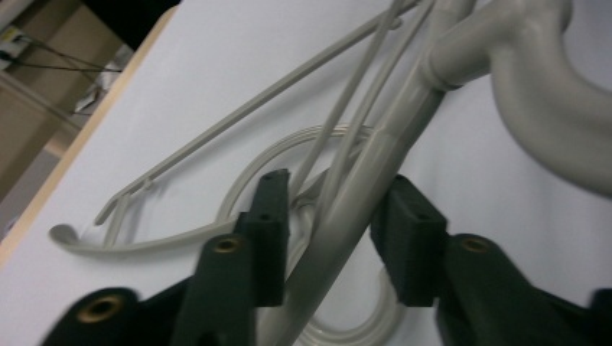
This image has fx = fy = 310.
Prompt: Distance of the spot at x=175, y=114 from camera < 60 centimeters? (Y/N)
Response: Y.

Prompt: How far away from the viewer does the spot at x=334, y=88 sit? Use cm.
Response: 24.7 centimeters from the camera.

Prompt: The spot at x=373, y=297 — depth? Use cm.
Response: Estimated at 15.4 centimeters.

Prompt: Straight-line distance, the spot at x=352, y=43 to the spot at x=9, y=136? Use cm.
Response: The distance is about 164.2 centimeters.

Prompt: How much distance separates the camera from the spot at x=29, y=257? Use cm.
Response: It's about 30.7 centimeters away.

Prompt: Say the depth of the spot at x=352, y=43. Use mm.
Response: Estimated at 247 millimeters.

